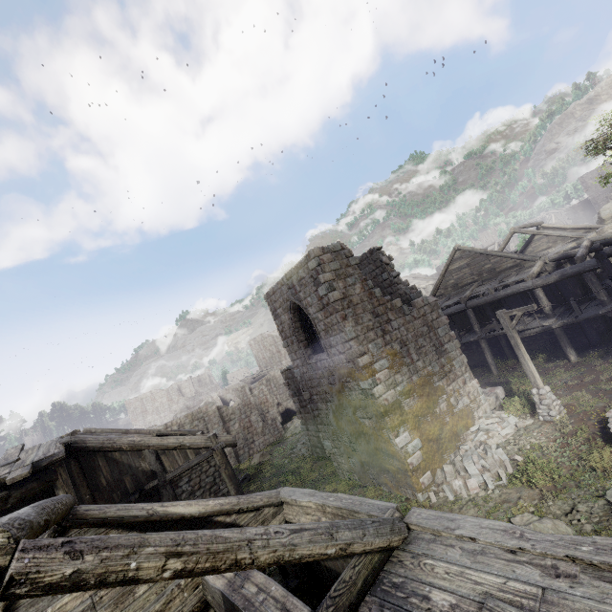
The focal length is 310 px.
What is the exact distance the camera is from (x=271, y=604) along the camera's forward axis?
4.87m

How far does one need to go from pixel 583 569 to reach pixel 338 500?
438 cm

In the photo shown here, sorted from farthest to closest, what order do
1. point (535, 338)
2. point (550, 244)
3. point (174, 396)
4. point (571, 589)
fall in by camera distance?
point (174, 396), point (550, 244), point (535, 338), point (571, 589)

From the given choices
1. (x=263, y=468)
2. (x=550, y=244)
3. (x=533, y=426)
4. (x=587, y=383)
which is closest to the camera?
(x=533, y=426)

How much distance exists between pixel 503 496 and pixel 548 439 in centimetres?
343

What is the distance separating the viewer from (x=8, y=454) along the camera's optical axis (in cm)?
1033

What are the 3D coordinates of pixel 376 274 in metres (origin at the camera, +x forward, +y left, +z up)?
(17.75, -4.08, 1.80)

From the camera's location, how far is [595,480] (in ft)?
29.0

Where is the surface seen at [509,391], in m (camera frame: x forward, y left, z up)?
(16.97, -11.27, -4.75)

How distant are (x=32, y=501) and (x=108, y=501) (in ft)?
7.45

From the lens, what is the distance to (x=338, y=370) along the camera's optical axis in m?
13.6

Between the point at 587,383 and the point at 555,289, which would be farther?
the point at 555,289

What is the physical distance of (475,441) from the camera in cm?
1296

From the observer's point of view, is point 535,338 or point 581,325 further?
point 535,338

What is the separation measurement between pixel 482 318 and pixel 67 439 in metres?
24.6

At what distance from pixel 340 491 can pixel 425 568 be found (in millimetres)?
11640

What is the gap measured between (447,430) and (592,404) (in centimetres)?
567

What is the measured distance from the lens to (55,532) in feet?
19.9

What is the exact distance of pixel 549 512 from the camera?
8367 mm

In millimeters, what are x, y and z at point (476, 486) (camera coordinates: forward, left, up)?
(10812, -6031, -6369)

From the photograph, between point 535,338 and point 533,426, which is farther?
point 535,338

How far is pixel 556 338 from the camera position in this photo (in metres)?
19.0

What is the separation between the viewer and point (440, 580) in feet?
13.4
